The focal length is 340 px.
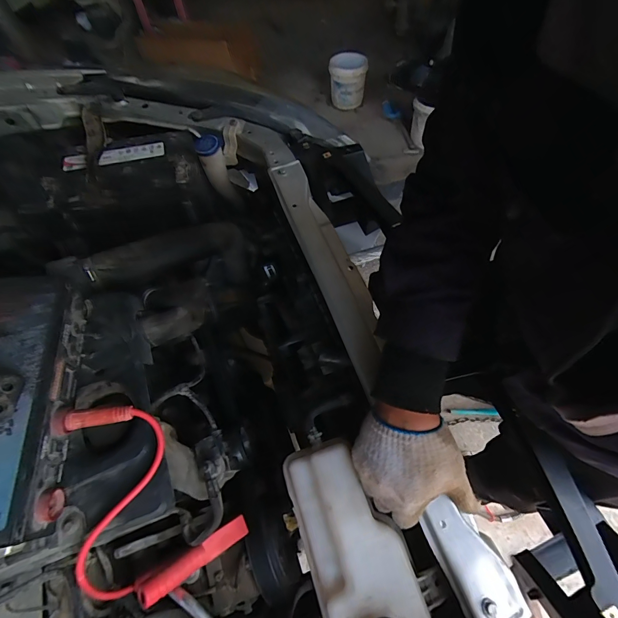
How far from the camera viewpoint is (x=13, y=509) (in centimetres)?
32.8

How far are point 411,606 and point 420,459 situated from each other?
0.160m

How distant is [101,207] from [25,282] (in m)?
0.257

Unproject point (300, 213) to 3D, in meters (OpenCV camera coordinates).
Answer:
(-0.014, -0.164, 0.589)

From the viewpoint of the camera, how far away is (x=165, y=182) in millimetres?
648

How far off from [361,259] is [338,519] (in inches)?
36.14

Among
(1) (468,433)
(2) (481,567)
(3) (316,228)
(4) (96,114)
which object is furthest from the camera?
(1) (468,433)

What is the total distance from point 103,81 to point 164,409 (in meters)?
0.707

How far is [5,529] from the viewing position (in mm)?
318

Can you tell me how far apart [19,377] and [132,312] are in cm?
16.7

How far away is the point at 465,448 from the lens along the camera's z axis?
124.1 cm

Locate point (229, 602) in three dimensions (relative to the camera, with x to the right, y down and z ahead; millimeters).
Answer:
(-103, 381, 447)

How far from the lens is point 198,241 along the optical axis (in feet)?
2.089

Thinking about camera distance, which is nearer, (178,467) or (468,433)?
(178,467)

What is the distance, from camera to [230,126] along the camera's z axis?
0.682 metres

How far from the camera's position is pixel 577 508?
1.422ft

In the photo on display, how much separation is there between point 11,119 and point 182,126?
1.169 feet

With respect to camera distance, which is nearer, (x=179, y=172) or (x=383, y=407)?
(x=383, y=407)

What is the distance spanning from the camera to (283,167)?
0.623 meters

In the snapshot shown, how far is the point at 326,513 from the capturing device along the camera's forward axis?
0.407m

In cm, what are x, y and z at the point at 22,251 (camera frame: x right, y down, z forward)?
(-55.4, -11.1, 66.6)

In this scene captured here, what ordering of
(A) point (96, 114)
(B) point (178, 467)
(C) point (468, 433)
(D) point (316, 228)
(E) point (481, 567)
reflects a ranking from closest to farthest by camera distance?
(E) point (481, 567)
(B) point (178, 467)
(D) point (316, 228)
(A) point (96, 114)
(C) point (468, 433)

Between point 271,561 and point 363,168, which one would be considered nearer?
point 271,561
